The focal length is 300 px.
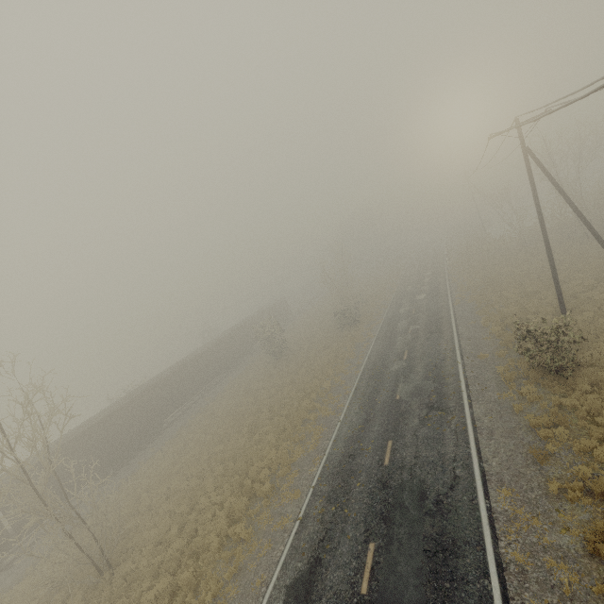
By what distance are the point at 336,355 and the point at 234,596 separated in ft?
65.8

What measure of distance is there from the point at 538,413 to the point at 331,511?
9733 mm

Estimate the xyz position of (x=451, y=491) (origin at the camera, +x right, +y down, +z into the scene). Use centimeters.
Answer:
(550, 696, 1111)

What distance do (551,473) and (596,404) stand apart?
3698 millimetres

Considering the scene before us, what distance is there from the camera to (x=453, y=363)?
1920 centimetres

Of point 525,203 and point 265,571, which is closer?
point 265,571

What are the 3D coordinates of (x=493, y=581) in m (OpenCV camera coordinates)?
(5.18, 7.59, 8.19)

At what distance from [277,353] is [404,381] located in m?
19.7

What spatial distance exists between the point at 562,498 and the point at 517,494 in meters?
1.18

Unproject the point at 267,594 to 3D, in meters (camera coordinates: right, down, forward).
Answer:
(-1.21, 10.25, 10.59)

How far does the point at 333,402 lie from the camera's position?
71.2ft

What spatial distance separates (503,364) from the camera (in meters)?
17.2

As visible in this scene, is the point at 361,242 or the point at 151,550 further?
the point at 361,242

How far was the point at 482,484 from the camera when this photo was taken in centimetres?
1091

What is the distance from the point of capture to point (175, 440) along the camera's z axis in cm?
2789

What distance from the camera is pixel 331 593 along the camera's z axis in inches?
377

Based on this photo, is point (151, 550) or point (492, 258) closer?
point (151, 550)

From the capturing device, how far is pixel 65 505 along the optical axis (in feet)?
48.2

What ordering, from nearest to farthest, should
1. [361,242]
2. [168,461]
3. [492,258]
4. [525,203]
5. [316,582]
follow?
[316,582], [168,461], [492,258], [361,242], [525,203]

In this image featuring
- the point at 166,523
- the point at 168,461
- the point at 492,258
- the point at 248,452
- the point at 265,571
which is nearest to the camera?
the point at 265,571

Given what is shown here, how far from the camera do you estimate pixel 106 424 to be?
25500 mm
